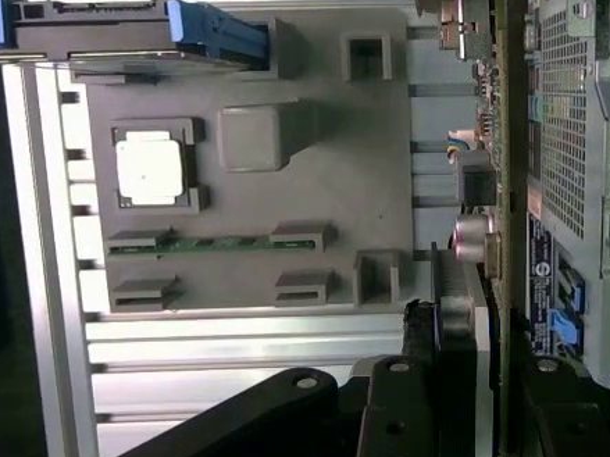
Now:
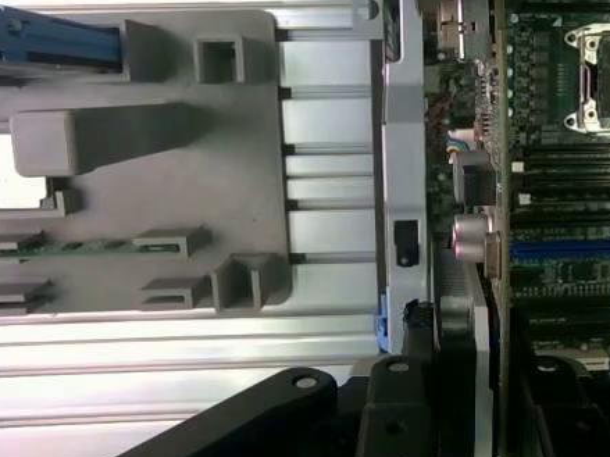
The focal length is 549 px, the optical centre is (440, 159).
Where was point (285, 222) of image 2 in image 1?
[411, 219]
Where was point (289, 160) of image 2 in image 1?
[415, 157]
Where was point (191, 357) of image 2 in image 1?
[313, 353]
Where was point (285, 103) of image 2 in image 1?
[413, 101]
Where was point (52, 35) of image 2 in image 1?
[232, 32]
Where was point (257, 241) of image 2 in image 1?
[384, 237]
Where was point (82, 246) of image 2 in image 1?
[214, 243]
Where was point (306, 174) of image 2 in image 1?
[432, 171]
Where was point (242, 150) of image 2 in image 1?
[371, 147]
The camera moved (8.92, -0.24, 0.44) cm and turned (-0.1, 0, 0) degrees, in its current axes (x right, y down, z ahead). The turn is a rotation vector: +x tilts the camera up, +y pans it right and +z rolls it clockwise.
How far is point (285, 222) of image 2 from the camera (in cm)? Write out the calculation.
Match in image 1: (411, 219)
Lens distortion: small
Without the rotation = (411, 219) rotated by (0.1, 0, 0) degrees = (411, 218)
Disparity in x = 411 - 285 = 126 px
Pixels from centre = 411 - 440 = -29 px
Depth = (focal length * move right - pixels from centre * move ahead) / disparity = (549 * 8.92 - (-29) * 0.44) / 126 = (4897.08 - (-12.76)) / 126 = 4909.84 / 126 = 39.0 cm
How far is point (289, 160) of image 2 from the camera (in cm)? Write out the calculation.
Match in image 1: (415, 157)
Lens distortion: small
Without the rotation = (415, 157) rotated by (0.1, 0, 0) degrees = (415, 156)
Disparity in x = 415 - 289 = 126 px
Pixels from centre = 415 - 440 = -25 px
Depth = (focal length * move right - pixels from centre * move ahead) / disparity = (549 * 8.92 - (-25) * 0.44) / 126 = (4897.08 - (-11)) / 126 = 4908.08 / 126 = 39.0 cm
